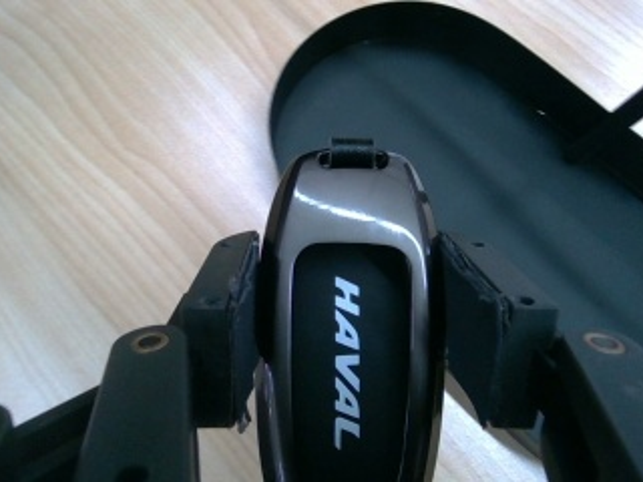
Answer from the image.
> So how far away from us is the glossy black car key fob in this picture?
About 8.8 cm.
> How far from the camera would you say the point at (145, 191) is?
About 24.6 cm.
